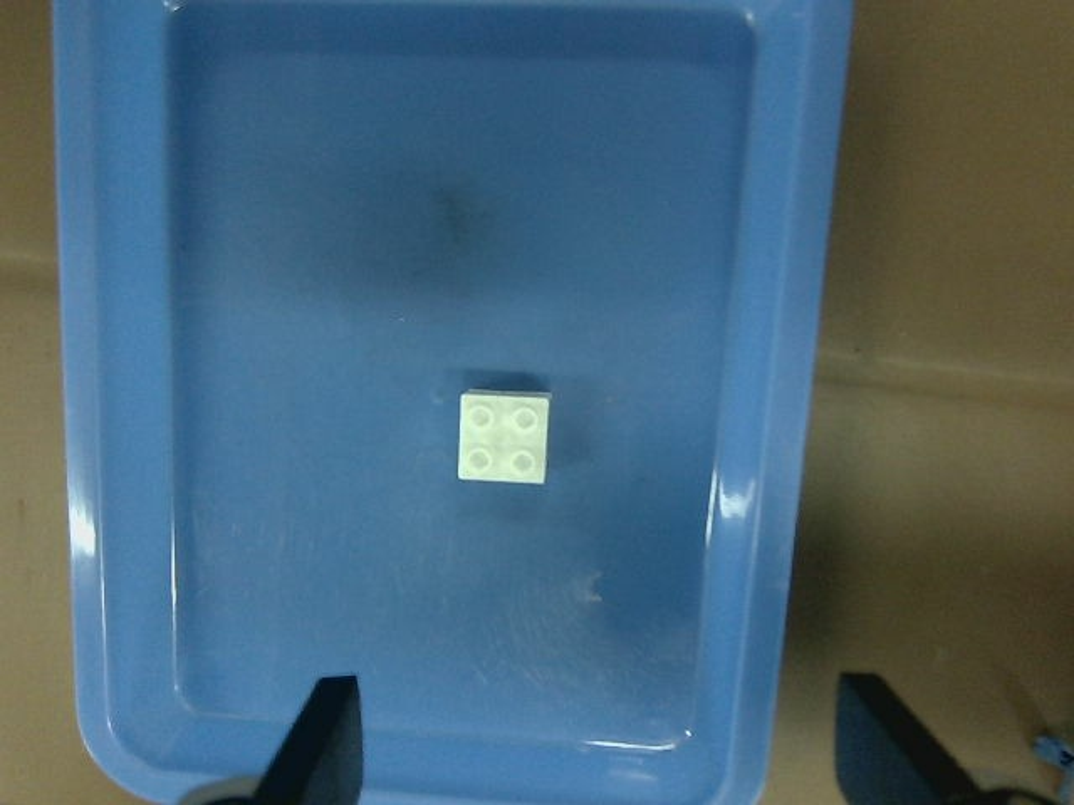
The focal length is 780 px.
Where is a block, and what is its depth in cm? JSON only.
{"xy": [500, 423], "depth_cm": 28.2}
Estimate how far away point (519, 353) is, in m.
0.298
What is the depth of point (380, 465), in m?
0.308
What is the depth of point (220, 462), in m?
0.312
